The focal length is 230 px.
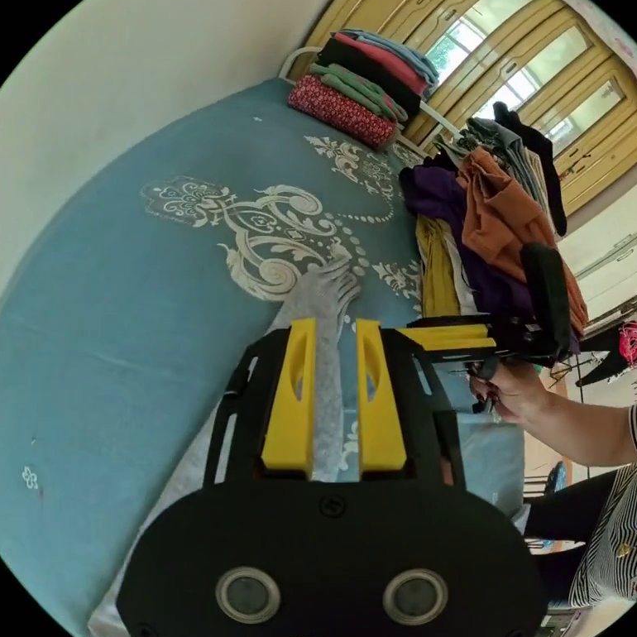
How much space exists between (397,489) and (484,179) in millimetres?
449

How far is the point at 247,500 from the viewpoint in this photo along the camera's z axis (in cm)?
4.6

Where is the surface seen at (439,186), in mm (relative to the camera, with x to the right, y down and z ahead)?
(229, -258, 368)

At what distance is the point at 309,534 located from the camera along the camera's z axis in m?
0.038

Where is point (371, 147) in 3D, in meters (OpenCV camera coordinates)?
(0.163, -0.554, 0.620)

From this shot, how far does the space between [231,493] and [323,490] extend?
24mm

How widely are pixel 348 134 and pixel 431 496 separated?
0.858 m

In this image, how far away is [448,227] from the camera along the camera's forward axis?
367 mm

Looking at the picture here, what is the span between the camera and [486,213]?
260mm

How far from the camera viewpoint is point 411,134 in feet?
2.775

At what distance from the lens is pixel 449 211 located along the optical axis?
0.361 meters

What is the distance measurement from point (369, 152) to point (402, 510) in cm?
79.9

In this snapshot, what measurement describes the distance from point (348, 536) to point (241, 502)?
27mm

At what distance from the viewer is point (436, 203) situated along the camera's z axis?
379 mm

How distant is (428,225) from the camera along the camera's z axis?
0.408 metres

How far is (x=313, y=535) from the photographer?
0.126 feet

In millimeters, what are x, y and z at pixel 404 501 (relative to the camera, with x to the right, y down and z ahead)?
(21, 45, 43)
